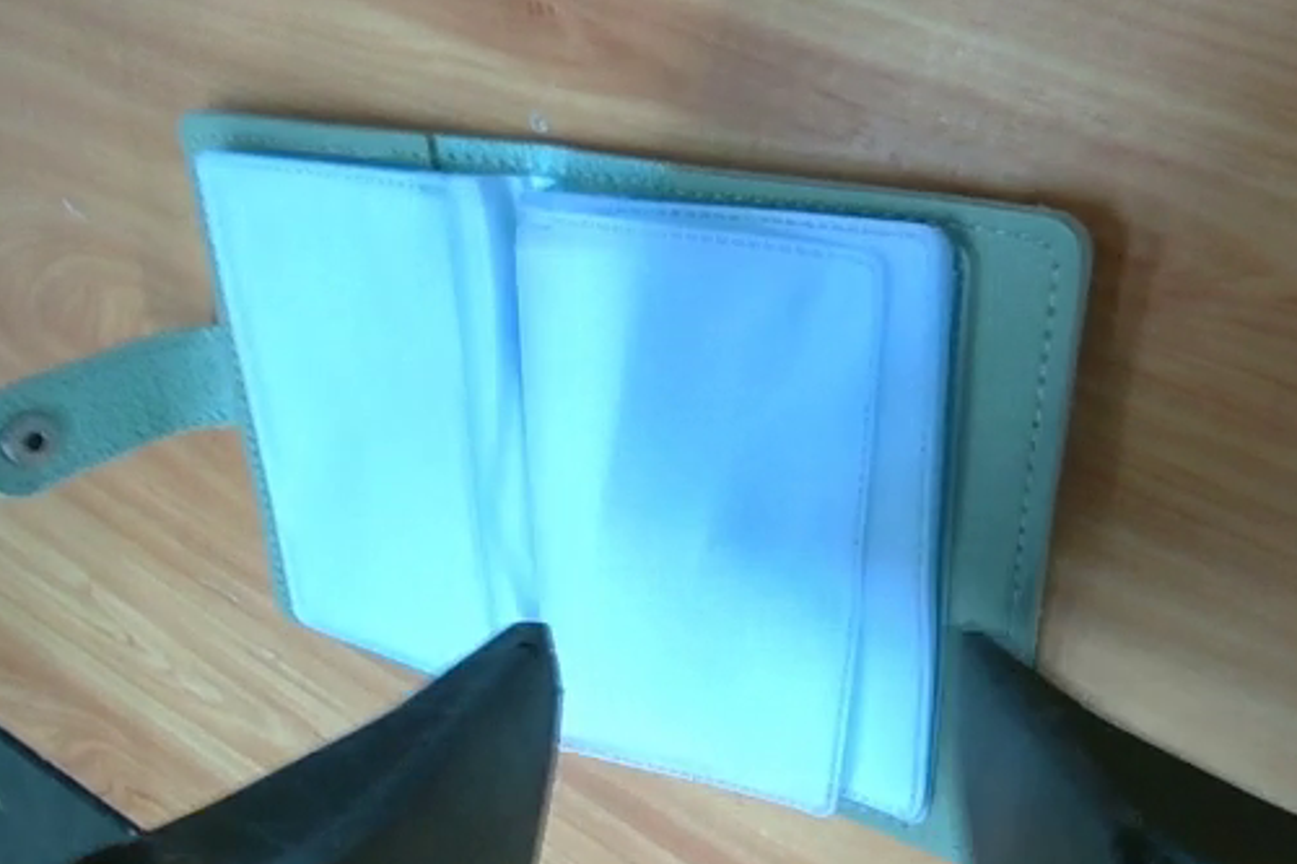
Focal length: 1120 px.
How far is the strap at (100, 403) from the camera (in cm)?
21.1
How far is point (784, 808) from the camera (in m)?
0.199
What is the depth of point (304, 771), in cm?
9.4
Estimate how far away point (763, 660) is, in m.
0.171
